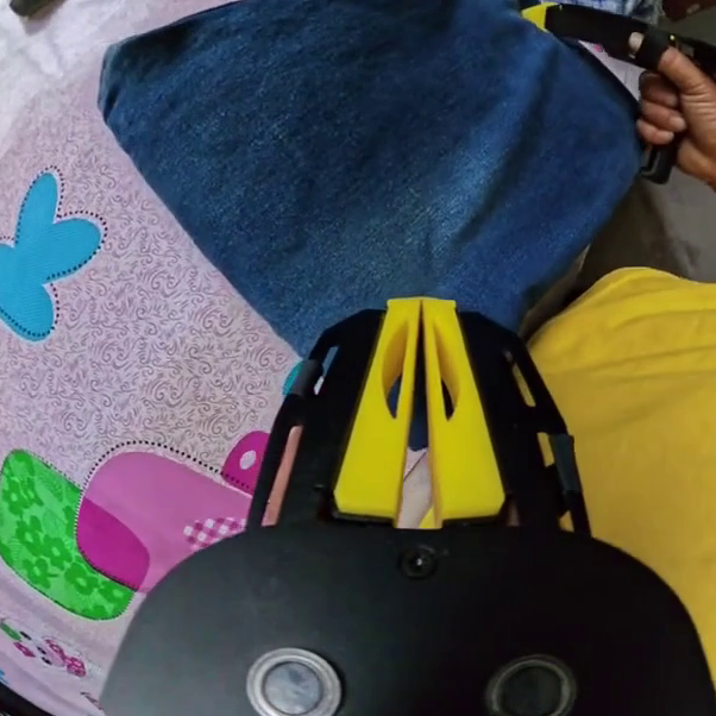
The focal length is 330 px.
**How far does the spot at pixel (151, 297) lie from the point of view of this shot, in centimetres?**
~16.2 cm

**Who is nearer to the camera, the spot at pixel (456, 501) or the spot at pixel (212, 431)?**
The spot at pixel (456, 501)

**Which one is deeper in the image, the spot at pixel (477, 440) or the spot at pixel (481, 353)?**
The spot at pixel (481, 353)

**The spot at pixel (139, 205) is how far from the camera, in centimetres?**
~15.1 cm

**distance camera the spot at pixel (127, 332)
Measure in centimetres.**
~16.0 cm

